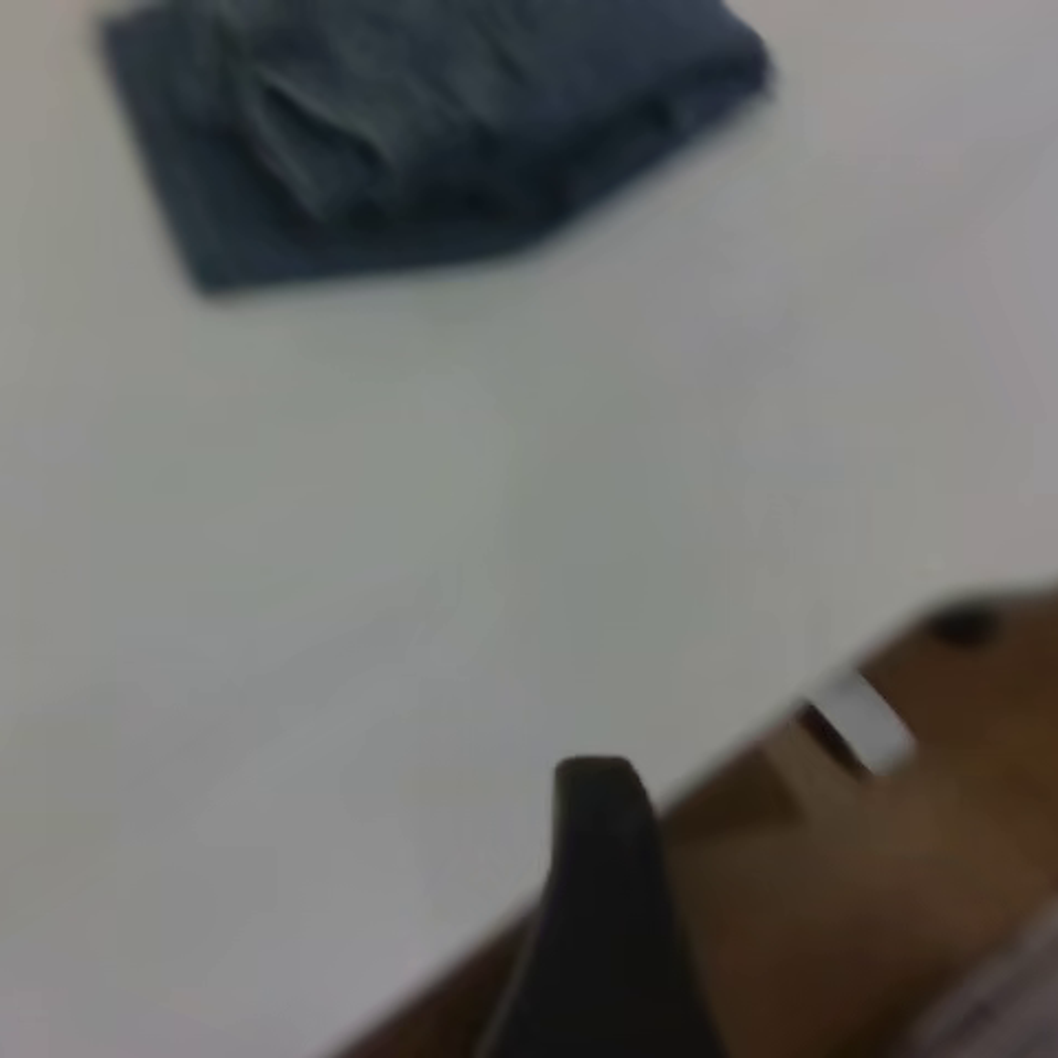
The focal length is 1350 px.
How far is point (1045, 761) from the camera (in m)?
1.472
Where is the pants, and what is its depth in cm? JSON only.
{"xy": [422, 131], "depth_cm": 59.4}
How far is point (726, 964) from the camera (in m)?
1.339
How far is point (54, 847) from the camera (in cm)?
45.9
